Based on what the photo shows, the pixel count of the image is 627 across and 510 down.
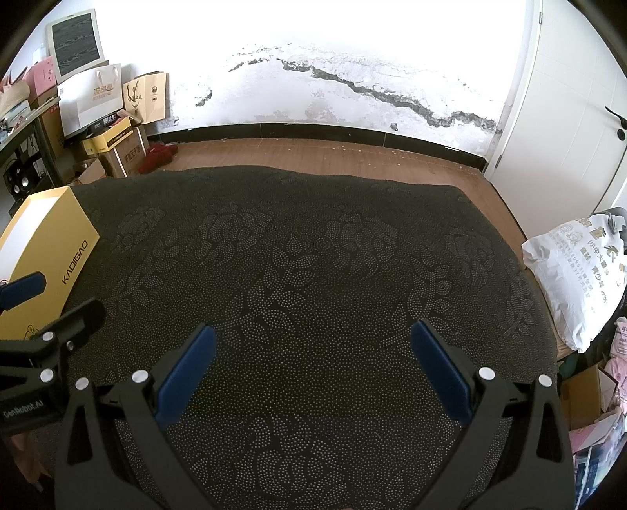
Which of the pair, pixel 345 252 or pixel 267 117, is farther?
pixel 267 117

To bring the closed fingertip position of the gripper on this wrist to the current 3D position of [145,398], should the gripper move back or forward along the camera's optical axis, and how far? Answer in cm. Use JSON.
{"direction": "back", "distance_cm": 8.2}

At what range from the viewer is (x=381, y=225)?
0.997 ft

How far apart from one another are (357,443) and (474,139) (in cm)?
178.5

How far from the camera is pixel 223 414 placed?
0.517 feet

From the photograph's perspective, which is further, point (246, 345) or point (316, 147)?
point (316, 147)

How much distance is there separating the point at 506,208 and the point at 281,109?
1.530 metres

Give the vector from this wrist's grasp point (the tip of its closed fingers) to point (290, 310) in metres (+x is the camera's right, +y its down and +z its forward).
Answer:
(-0.025, 0.015, 0.095)

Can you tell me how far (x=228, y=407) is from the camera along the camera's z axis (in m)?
0.162

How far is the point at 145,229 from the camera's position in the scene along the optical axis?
0.280m

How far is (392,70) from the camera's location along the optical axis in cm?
100.2

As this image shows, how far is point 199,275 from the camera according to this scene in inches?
9.51

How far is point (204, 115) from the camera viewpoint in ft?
4.120

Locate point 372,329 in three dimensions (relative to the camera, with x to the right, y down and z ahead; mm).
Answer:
(54, 69, 215)

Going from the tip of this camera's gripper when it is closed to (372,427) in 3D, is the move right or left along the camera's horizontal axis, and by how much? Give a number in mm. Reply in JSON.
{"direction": "right", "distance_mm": 46}

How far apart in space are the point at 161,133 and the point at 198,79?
1.691 feet

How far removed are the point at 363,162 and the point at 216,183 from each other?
108.3 cm

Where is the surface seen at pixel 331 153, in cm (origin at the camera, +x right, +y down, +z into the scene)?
(9.3, -59.3, 129.4)

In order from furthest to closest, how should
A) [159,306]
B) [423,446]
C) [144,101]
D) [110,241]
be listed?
[144,101], [110,241], [159,306], [423,446]

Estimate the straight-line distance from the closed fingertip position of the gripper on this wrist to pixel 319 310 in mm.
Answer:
98

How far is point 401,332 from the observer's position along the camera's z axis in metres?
0.214

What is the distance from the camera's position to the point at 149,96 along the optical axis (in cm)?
96.7

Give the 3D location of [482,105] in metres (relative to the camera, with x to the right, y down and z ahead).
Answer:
(1.080, -0.977, 1.030)

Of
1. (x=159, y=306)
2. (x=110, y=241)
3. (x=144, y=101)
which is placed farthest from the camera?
(x=144, y=101)

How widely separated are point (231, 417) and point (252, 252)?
175 millimetres

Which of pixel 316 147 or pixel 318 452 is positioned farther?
pixel 316 147

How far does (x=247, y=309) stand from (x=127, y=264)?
18.5 cm
